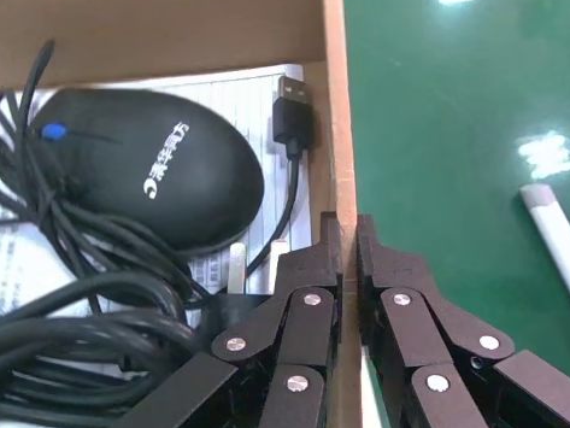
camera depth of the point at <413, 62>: 126.2 cm.
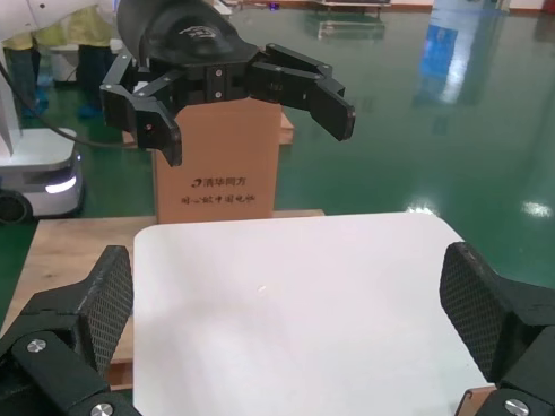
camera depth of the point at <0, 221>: 242.1 cm.
